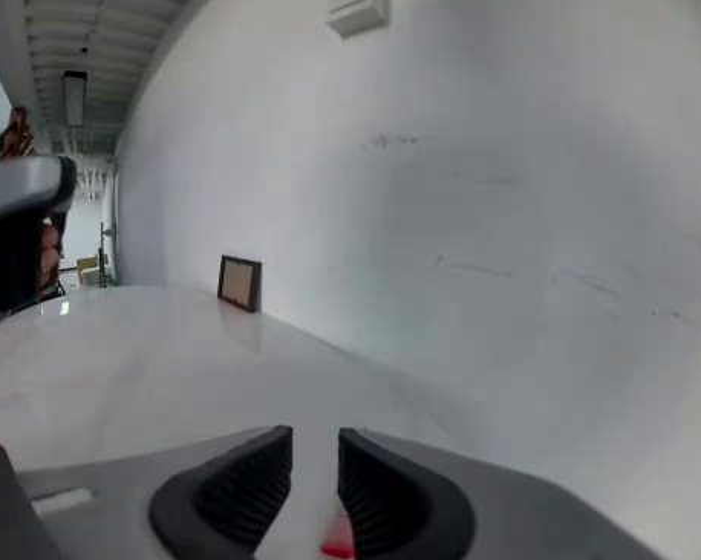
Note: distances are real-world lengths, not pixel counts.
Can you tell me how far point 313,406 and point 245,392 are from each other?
85 millimetres

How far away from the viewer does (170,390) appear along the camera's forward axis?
0.203 metres

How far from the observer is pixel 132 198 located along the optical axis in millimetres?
1405

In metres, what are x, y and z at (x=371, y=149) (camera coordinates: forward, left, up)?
(0.332, -0.034, 0.195)

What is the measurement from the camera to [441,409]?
0.297 meters

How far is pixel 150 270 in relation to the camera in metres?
1.133

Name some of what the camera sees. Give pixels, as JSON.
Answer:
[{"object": "pink stick", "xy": [335, 542]}]

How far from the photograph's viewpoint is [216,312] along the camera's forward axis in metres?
0.464

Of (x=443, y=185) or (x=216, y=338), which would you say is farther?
(x=216, y=338)

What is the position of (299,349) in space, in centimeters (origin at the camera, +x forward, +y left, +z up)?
(36.7, 8.5, -11.6)

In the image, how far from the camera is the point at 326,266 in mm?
391

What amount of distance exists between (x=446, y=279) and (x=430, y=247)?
0.045m

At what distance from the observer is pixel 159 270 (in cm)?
98.9

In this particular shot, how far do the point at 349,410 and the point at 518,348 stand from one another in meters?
0.217

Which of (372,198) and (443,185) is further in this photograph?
(372,198)

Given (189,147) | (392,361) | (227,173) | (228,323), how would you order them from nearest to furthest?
(392,361)
(228,323)
(227,173)
(189,147)

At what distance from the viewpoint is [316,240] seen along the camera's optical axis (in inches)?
15.72

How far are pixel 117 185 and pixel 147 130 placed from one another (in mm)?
2501
